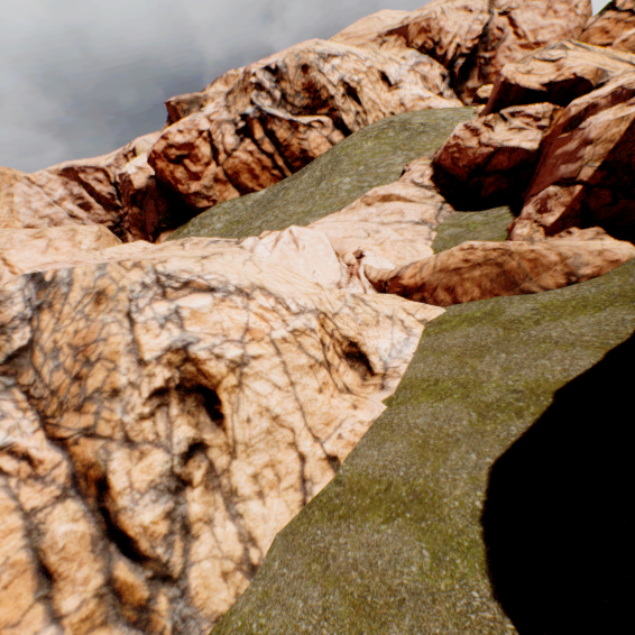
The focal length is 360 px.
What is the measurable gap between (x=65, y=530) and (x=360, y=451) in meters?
5.75

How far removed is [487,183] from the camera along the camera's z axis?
19361 millimetres

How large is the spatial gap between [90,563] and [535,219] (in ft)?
53.1

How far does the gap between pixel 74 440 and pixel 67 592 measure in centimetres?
239

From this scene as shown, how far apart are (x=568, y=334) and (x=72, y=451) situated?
34.4 ft

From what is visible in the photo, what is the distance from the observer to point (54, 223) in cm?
6499

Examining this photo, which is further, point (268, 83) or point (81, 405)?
point (268, 83)

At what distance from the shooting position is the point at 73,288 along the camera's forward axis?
326 inches

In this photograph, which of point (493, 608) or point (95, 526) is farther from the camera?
point (95, 526)

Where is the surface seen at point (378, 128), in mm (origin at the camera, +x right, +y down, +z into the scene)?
(7147, -22150, 41092)

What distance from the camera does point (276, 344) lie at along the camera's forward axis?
8.41m

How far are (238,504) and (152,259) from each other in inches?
235

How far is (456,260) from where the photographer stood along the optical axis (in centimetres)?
1235

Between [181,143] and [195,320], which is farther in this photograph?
[181,143]

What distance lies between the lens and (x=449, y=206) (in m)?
20.6

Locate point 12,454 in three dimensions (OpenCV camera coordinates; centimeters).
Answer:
(-533, 239, 637)

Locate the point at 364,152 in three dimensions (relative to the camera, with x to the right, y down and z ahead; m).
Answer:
(4.72, -16.83, 35.74)

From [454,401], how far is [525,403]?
4.73ft

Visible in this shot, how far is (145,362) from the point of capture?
7221mm

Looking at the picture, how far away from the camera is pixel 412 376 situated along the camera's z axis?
9.83m

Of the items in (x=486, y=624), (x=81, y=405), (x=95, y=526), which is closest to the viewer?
(x=486, y=624)

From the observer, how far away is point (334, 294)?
11153mm

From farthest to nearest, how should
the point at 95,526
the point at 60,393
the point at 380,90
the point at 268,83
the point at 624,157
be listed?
the point at 380,90 > the point at 268,83 > the point at 624,157 > the point at 60,393 > the point at 95,526
